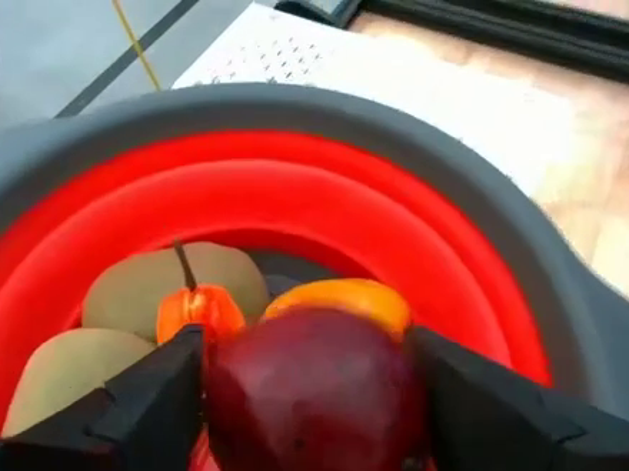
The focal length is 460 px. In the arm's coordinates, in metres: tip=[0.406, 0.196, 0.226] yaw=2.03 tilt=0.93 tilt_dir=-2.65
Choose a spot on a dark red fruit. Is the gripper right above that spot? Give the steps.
Dark red fruit: at (319, 393)
Going straight down, the gripper lands at: (300, 341)
Gap right in the picture ≈ 0.001 m
Gap up in the picture ≈ -0.020 m
Picture right, in the arm's axes = (cos(yaw), sin(yaw)) = (cos(2.03), sin(2.03)) = (-0.443, 0.896)
Picture up, in the arm's axes = (-sin(yaw), cos(yaw)) = (-0.896, -0.443)
Move = gap right × picture right + gap up × picture up = 0.001 × (-0.443, 0.896) + (-0.020) × (-0.896, -0.443) = (0.017, 0.010) m
Target = tip + move = (0.406, 0.196) + (0.017, 0.010) = (0.423, 0.206) m
Length of the move = √(0.017² + 0.010²) = 0.01972 m
Lined up (within 0.02 m)? 0.01972 < 0.02, so yes
